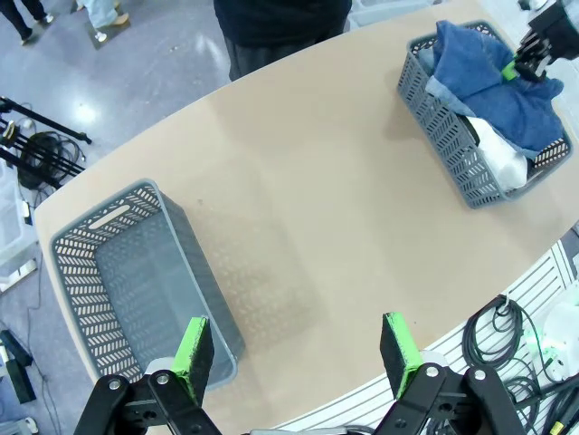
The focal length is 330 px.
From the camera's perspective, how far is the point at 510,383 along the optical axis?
58.8cm

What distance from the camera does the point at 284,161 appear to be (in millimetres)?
561

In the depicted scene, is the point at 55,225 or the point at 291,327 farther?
the point at 55,225

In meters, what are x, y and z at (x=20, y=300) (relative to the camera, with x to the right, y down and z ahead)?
(-1.550, 0.473, 1.393)

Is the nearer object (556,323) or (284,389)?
(284,389)

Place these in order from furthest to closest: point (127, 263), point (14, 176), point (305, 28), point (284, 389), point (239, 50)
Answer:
point (14, 176), point (239, 50), point (305, 28), point (127, 263), point (284, 389)

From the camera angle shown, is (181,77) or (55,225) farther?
(181,77)

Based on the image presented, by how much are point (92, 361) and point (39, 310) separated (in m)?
1.481

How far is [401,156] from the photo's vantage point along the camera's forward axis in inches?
21.78

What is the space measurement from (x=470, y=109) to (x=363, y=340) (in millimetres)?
401

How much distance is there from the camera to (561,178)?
1.749 feet

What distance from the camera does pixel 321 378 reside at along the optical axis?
1.642 feet

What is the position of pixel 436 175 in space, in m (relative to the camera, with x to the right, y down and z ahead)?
(0.266, -0.077, 0.545)

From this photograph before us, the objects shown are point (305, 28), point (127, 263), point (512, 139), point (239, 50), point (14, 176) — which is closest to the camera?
point (512, 139)

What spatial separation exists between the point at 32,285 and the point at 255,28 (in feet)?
5.740

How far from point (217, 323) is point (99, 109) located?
170.3 cm

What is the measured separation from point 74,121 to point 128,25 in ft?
2.360

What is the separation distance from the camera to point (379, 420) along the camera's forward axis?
60.9 centimetres

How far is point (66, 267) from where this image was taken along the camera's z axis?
1.473 ft

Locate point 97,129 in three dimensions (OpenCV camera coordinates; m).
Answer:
(-1.062, -0.496, 1.560)

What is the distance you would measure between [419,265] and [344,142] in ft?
0.820

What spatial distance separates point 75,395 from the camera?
1298 millimetres

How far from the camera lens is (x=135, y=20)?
1.687 m
